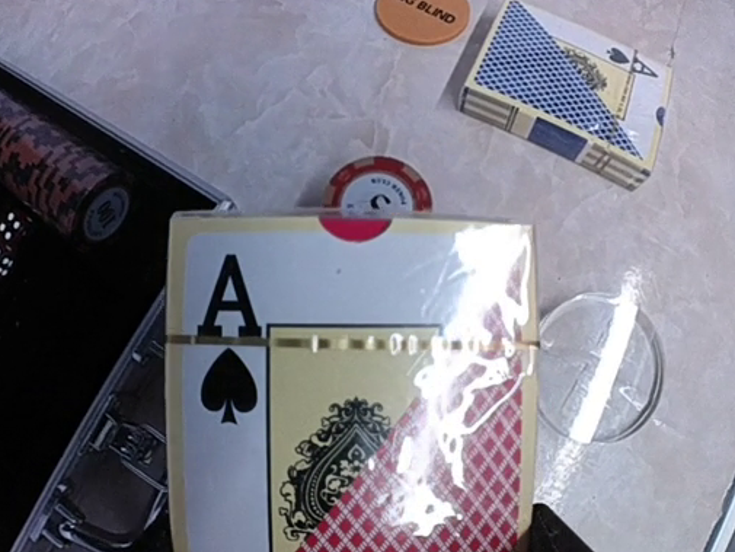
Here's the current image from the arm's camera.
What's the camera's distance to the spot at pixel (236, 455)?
0.078 m
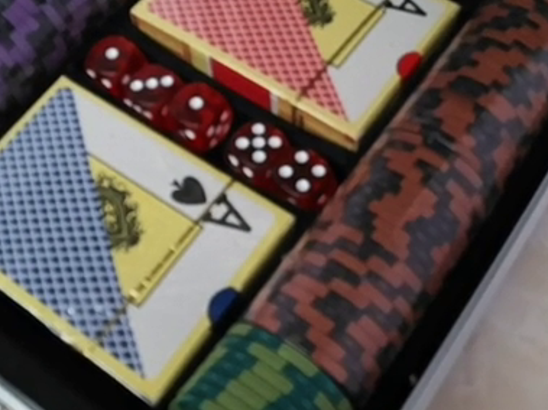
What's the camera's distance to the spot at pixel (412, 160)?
0.191 m
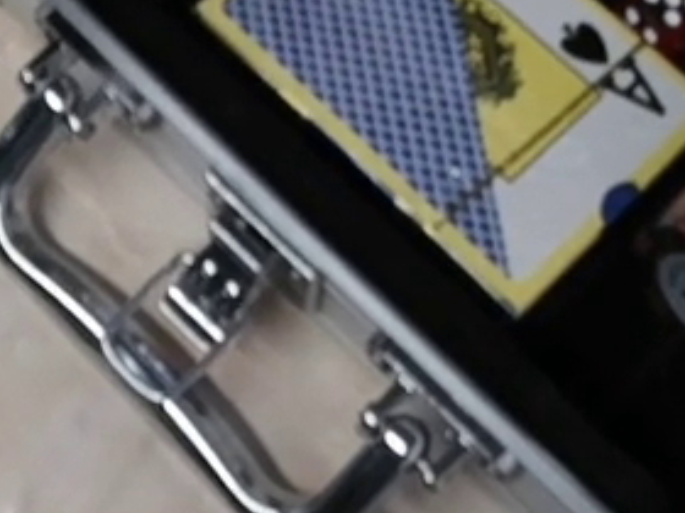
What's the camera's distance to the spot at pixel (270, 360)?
0.254 m
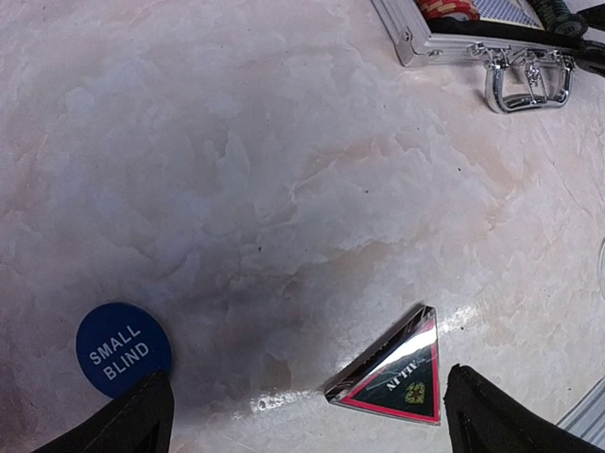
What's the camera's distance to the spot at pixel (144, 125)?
0.147 m
